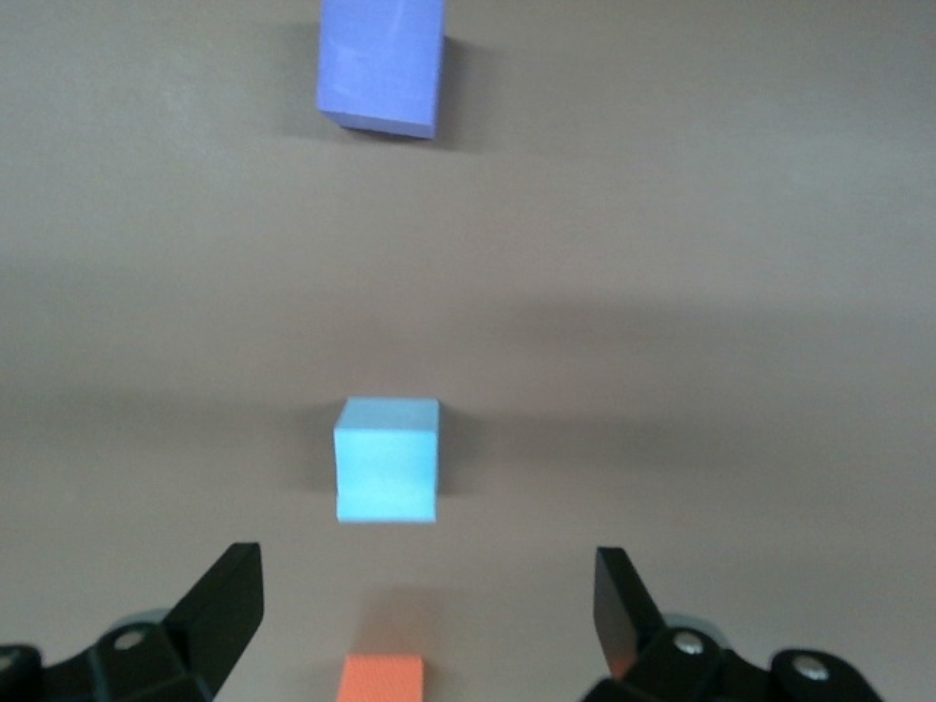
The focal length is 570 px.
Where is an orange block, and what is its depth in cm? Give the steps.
Location: (372, 679)
Edges: (342, 678), (423, 678)
Apparent span = 423 − 342 = 81 px
Actual span ≈ 6.1 cm
Depth = focal length × actual span ÷ apparent span = 570 × 6.1 ÷ 81 = 42.9 cm
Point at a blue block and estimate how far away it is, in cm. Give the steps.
Location: (378, 44)
Edges: (319, 63), (440, 69)
Apparent span = √((440 − 319)² + (69 − 63)²) = 121 px
Actual span ≈ 6.2 cm
Depth = focal length × actual span ÷ apparent span = 570 × 6.2 ÷ 121 = 29.2 cm
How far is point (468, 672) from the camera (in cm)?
45.5
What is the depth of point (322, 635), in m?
0.44
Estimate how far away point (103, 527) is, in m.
0.41
